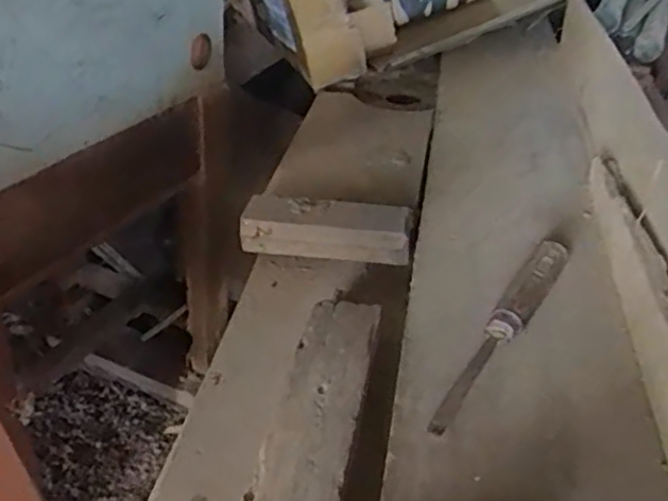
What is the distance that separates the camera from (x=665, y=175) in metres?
0.557

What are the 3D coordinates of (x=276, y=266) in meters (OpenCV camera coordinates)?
(-0.060, 0.017, 0.713)

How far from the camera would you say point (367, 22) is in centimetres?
99.5

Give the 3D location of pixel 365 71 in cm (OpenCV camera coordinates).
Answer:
(4.9, -27.8, 105.1)

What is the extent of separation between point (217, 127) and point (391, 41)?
32.3 cm

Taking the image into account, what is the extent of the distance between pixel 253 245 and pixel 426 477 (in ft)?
1.206

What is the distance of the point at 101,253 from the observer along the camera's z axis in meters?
1.422

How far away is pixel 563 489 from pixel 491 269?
0.683 feet

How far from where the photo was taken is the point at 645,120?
2.214 ft

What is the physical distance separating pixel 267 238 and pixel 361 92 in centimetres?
45.6

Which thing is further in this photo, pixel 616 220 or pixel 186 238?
pixel 186 238

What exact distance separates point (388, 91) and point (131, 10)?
40.0cm

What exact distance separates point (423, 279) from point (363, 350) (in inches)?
2.98

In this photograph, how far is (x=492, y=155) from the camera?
0.794 meters

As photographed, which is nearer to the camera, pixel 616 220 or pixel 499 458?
pixel 499 458

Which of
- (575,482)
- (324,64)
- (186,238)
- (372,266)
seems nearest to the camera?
(575,482)

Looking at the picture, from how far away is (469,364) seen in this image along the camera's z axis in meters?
0.443

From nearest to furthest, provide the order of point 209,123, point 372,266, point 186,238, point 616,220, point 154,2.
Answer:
point 616,220 → point 372,266 → point 154,2 → point 209,123 → point 186,238

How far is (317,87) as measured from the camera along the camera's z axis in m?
1.022

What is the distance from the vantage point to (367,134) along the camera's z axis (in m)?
0.905

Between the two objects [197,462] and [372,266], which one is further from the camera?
[372,266]

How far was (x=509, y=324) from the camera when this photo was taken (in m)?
0.470

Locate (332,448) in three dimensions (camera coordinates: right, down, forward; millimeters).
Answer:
(-1, 133, 455)
